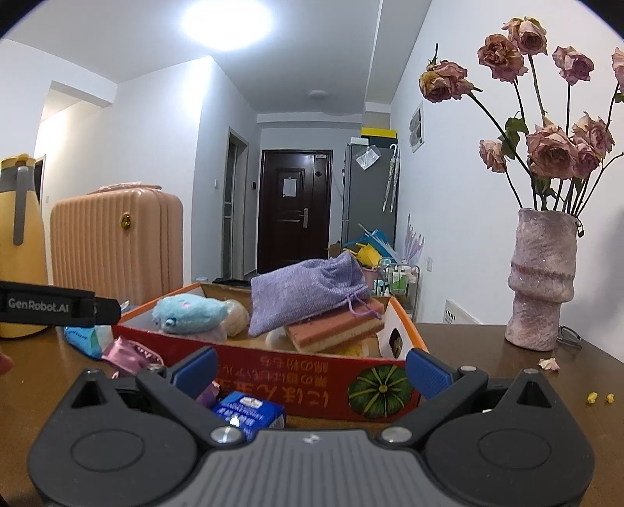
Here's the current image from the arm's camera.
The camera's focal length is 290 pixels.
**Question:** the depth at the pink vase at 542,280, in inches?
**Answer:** roughly 14.2 inches

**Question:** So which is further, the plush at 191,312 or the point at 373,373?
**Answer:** the plush at 191,312

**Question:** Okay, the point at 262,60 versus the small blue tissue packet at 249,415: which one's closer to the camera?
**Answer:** the small blue tissue packet at 249,415

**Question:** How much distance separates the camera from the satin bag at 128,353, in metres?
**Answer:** roughly 0.213 metres

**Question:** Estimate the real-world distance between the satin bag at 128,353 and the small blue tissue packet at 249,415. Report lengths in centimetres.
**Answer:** roughly 12.0 centimetres

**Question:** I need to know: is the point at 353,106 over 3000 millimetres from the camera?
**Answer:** yes

